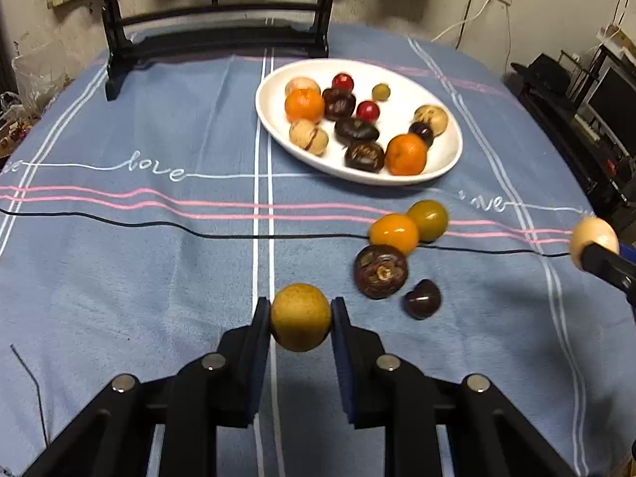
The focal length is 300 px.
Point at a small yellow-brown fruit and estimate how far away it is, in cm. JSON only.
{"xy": [308, 135], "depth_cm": 27.9}
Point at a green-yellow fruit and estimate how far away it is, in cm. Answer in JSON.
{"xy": [300, 307], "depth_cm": 11.0}
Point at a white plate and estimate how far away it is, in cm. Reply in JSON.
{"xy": [409, 96], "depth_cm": 38.6}
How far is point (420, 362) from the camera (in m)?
0.204
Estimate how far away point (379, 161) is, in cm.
28.3
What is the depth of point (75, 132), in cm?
30.9
